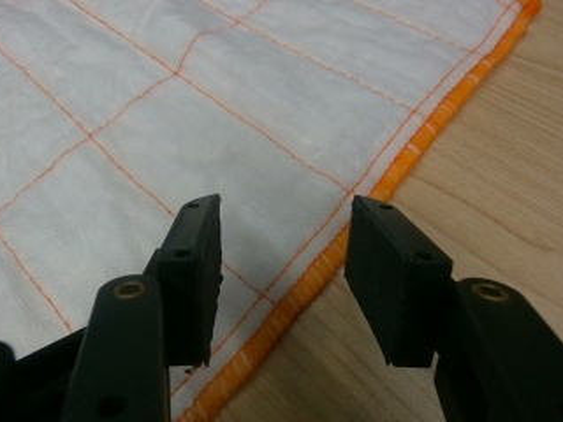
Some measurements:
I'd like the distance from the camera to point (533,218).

Roughly 5.4 inches.

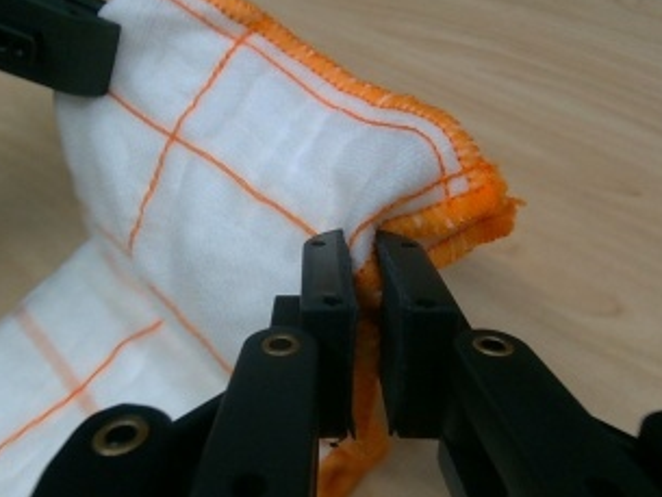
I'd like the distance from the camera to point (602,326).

Roughly 6.9 inches.

